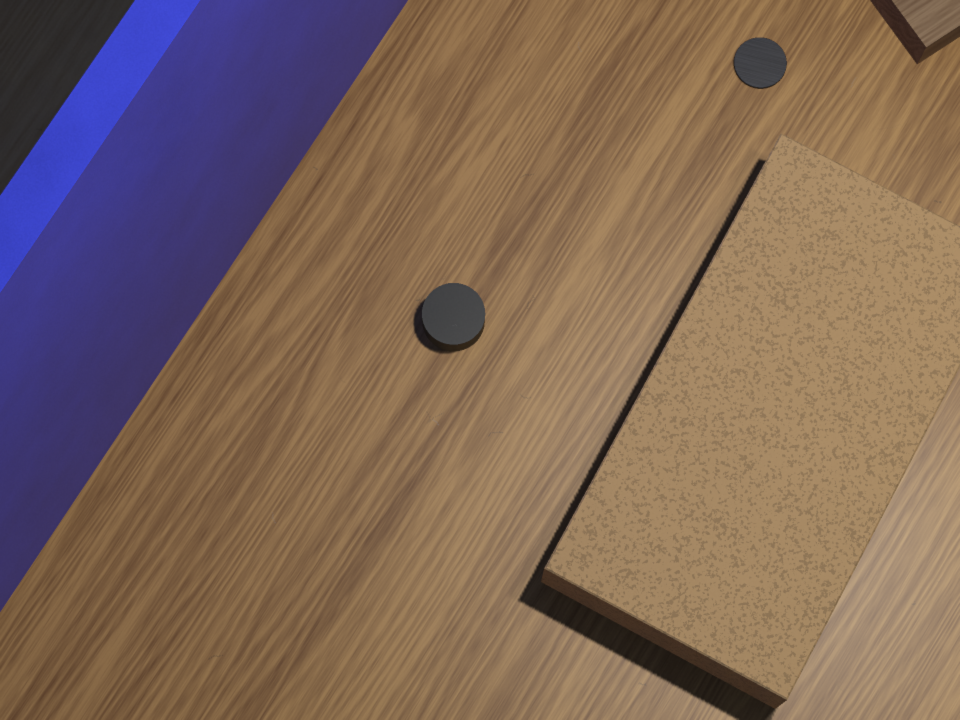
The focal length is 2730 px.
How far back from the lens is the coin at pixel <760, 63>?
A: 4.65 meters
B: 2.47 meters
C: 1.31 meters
C
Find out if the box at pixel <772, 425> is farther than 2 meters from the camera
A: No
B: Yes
A
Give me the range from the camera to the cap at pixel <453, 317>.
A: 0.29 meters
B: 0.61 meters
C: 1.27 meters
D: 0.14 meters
C
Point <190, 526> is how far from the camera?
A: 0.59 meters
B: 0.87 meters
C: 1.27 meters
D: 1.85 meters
C
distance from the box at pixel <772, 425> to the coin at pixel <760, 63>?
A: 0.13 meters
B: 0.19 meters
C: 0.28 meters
B
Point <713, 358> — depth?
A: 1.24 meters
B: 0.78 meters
A
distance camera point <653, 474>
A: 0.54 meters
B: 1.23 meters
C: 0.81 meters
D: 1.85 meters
B
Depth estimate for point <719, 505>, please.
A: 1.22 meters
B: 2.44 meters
A
